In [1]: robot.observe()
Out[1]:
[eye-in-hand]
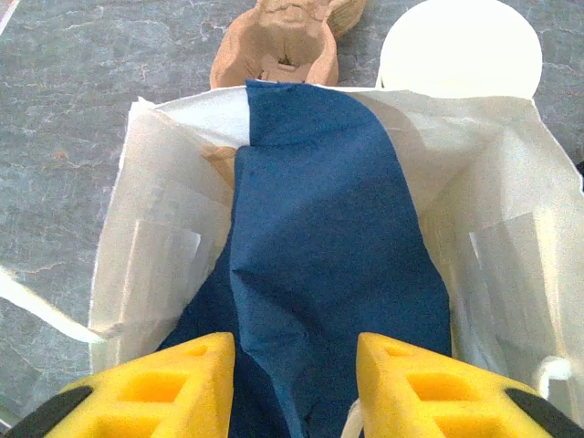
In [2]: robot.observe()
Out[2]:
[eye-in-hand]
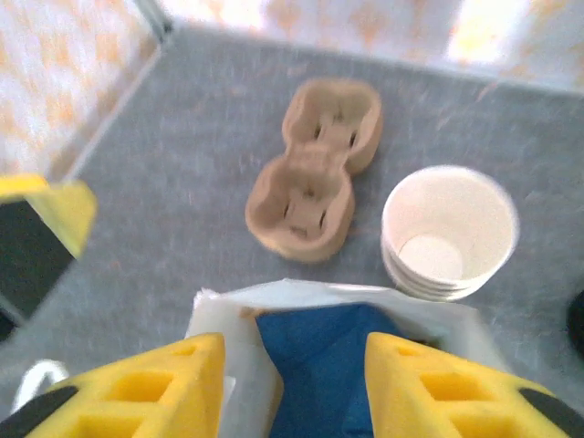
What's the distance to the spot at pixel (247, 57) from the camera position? ~0.597 meters.
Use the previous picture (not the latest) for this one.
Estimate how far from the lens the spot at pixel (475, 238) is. ~0.139 meters.
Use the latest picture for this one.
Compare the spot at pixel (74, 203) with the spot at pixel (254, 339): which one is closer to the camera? The spot at pixel (74, 203).
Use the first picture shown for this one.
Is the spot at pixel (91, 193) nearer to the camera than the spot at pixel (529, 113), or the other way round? The spot at pixel (529, 113).
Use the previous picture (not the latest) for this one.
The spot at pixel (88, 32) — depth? ~0.452 meters.
